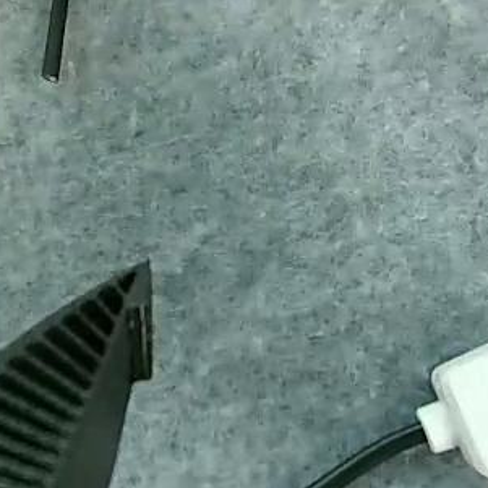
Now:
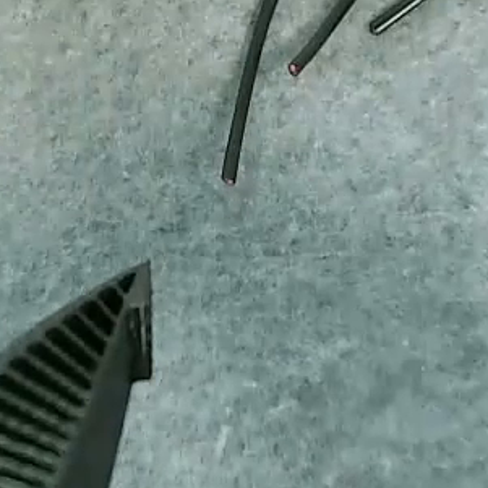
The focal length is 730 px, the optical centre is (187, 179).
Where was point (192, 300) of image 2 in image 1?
[40, 214]
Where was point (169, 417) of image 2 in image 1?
hidden
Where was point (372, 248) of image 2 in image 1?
[219, 125]
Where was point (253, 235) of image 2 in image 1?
[96, 134]
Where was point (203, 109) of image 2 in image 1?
[24, 10]
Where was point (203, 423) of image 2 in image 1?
hidden
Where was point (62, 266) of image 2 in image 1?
out of view
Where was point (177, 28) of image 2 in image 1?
out of view
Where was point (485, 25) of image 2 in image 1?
out of view
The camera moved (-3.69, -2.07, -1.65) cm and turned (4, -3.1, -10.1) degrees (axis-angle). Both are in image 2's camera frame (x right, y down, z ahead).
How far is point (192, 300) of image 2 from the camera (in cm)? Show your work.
Match in image 1: (40, 214)
Lens distortion: small
Without the rotation = (40, 214) rotated by (-4, 3.1, 10.1) degrees = (72, 242)
Disparity in x = 72 - 192 = -120 px
Pixels from centre = 72 - 187 = -115 px
Depth = (focal length * move right - pixels from centre * move ahead) / disparity = (730 * (-3.69) - (-115) * (-1.65)) / (-120) = (-2693.7 - 189.75) / (-120) = -2883.45 / (-120) = 24.0 cm
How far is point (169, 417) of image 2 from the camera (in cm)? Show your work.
Match in image 1: hidden, so can't triangulate
Depth: about 23.3 cm
